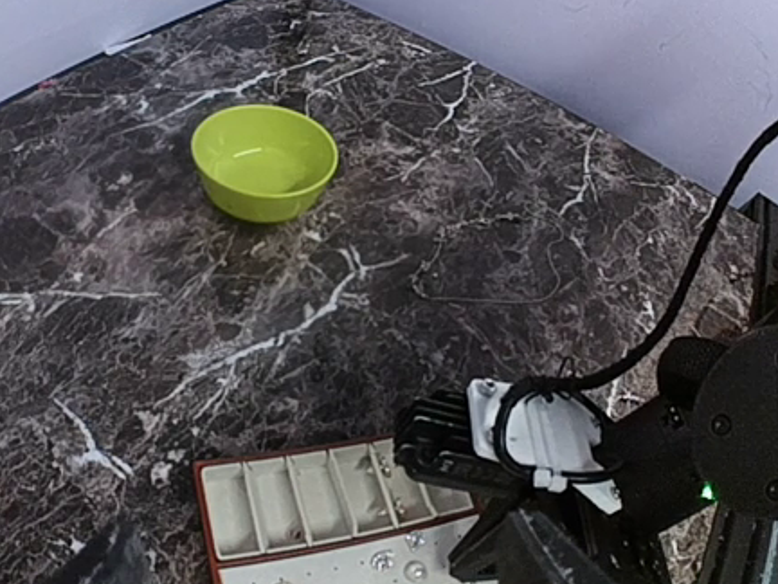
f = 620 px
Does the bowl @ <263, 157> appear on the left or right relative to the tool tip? left
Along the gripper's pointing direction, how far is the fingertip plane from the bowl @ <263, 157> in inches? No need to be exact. 17 inches
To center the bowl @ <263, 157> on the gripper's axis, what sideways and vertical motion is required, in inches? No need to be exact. left: 2 inches, then down: 3 inches
